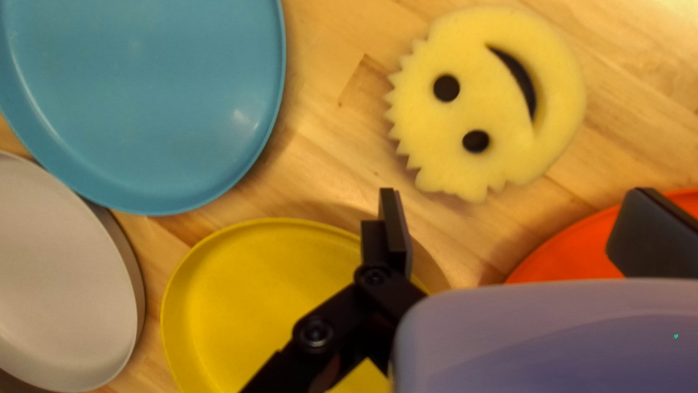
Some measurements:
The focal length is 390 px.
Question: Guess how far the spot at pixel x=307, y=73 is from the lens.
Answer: It's about 25.8 cm away.

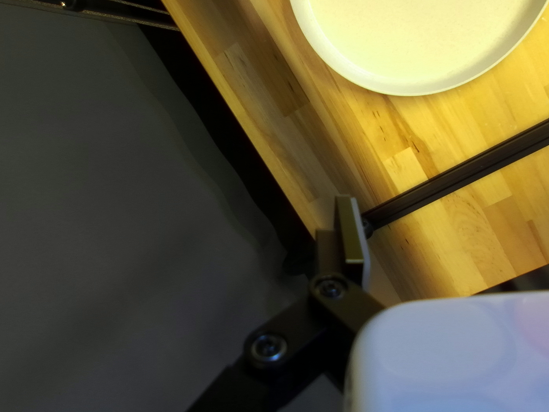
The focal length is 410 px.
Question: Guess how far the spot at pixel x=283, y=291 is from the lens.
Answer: It's about 59.0 cm away.

